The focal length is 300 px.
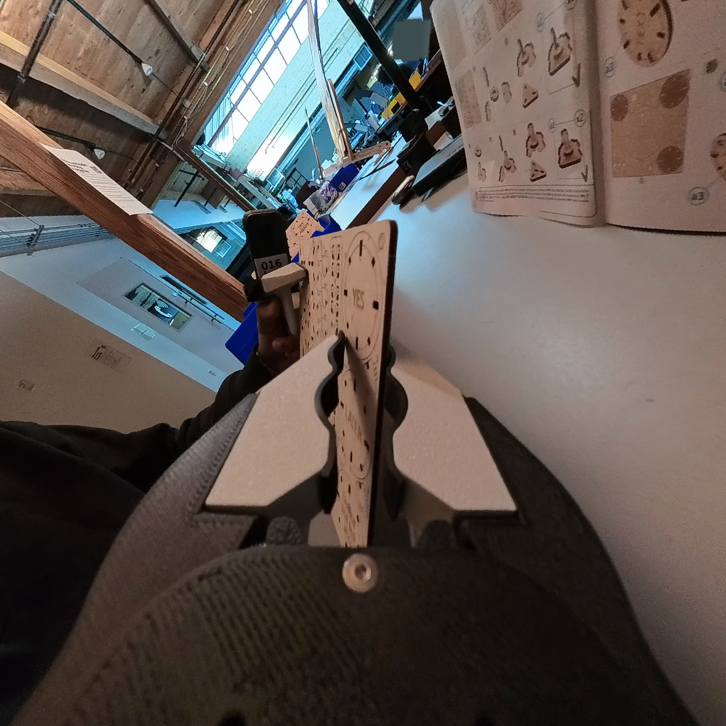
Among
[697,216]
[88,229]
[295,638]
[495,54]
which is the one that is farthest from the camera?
[88,229]

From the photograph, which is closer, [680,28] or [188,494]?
[188,494]

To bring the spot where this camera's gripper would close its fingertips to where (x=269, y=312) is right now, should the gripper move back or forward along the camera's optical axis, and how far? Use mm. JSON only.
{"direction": "forward", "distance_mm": 165}

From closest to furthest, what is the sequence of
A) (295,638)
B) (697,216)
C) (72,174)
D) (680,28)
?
(295,638) → (680,28) → (697,216) → (72,174)

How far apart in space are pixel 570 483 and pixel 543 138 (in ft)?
0.704

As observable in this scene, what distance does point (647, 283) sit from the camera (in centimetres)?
14.5

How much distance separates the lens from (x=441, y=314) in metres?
0.264

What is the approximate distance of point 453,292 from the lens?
27.0 cm

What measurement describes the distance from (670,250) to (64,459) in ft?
1.804

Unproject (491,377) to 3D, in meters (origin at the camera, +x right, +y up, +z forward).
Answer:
(0.077, -0.009, 0.182)

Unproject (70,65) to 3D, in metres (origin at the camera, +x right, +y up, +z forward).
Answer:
(-3.070, 3.118, 3.197)

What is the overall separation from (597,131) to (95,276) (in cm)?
558.3

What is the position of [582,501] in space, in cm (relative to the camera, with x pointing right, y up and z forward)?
(8.2, -5.2, 11.4)

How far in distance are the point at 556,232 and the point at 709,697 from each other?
230mm

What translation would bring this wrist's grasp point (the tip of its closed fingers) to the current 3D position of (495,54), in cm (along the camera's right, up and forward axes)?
(9.1, 19.8, 5.6)

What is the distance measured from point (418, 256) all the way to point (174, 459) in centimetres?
44.0

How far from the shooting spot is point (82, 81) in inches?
129.76

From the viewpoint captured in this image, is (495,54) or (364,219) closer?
(495,54)

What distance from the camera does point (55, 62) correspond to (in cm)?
302.5

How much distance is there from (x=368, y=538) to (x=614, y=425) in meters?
0.109

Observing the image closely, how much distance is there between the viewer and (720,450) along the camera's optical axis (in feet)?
0.314

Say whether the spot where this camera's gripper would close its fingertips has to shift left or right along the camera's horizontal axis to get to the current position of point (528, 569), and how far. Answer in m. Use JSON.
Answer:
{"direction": "right", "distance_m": 0.029}

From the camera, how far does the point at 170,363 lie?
401.0cm

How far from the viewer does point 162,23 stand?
12.450 feet

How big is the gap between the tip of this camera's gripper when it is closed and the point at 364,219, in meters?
0.722

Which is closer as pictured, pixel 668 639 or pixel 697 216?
pixel 668 639

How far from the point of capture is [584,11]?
140 millimetres
